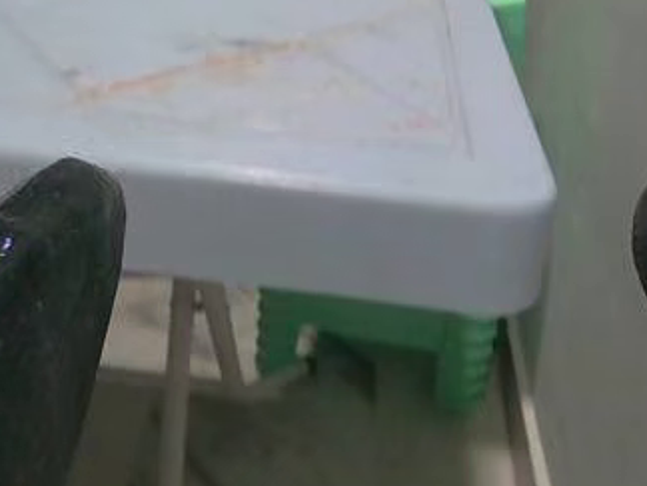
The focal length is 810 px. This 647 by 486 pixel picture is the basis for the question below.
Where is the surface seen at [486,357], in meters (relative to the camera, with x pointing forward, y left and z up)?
(1.143, -0.224, -0.155)

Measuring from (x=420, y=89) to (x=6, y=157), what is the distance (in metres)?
0.158

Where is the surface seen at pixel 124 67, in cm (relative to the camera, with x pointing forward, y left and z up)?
(31.5, 8.0, 7.0)

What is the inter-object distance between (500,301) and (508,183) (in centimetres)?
3.7

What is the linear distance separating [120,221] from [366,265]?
6.01 inches

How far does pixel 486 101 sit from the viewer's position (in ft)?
1.023

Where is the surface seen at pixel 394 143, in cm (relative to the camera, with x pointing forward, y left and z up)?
(27.3, -2.4, 3.4)

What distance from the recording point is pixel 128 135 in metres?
0.266

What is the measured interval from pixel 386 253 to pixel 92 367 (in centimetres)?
16.5

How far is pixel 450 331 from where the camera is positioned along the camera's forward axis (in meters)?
1.120

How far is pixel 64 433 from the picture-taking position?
84mm

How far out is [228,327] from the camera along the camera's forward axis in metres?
0.826

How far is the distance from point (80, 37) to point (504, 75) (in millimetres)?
182

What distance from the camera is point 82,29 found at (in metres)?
0.348

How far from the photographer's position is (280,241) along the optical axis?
9.94 inches

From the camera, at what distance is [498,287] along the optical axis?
0.254 meters

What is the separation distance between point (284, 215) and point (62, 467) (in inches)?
6.67

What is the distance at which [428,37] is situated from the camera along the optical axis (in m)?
0.374
